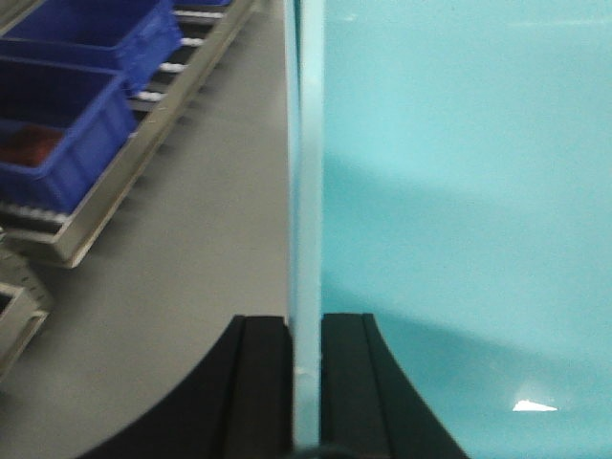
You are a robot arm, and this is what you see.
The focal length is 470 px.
Operator: the depth at the spot at pixel 498,45?
Robot: About 21.0 cm
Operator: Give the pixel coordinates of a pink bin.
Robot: No pink bin in view
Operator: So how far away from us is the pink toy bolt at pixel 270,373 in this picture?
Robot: Not in view
Operator: Where in the image do you see a pale aqua bin, and how far from the camera (in centimetres)?
Robot: 458,191, 20.8 cm
